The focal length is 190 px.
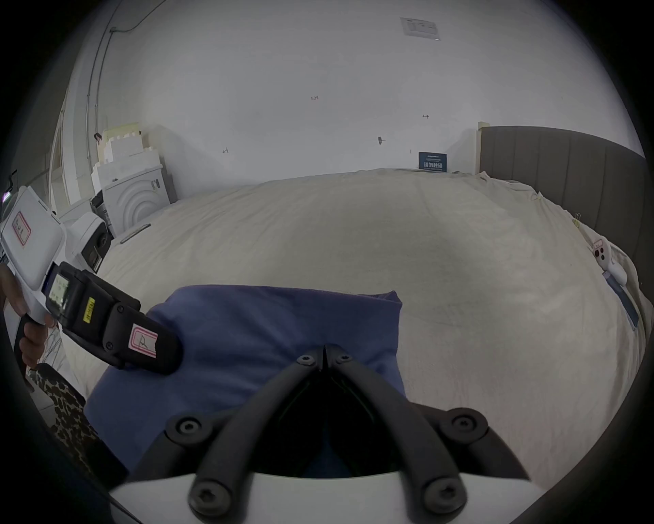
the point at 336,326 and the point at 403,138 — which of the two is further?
the point at 403,138

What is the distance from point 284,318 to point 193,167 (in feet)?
5.225

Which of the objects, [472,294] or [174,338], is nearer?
[174,338]

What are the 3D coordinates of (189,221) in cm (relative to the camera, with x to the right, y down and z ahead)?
(-41.3, -12.3, 47.9)

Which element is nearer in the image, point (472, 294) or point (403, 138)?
point (472, 294)

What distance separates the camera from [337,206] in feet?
1.317

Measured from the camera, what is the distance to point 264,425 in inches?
1.69

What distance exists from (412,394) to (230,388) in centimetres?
12.6

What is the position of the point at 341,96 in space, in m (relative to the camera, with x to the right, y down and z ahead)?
(0.079, -0.912, 0.807)

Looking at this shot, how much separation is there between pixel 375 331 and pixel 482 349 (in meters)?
0.096

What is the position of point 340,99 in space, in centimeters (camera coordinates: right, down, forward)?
(6.9, -89.6, 81.9)

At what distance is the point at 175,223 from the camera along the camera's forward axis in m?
0.508

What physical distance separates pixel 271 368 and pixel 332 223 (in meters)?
0.258

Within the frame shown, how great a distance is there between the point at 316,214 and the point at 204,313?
0.934ft

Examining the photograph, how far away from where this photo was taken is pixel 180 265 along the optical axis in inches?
10.64

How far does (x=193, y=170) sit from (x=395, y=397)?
5.554 ft

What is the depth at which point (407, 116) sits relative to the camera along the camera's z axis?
0.813 metres

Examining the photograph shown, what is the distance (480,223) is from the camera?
281 mm

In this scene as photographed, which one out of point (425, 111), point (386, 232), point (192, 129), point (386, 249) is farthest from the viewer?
point (192, 129)

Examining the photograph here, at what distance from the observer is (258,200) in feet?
1.788

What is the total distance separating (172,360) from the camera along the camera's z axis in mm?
112

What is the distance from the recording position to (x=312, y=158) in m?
1.031

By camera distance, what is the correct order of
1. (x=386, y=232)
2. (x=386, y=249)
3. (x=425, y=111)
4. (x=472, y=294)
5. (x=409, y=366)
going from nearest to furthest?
(x=409, y=366) < (x=472, y=294) < (x=386, y=249) < (x=386, y=232) < (x=425, y=111)
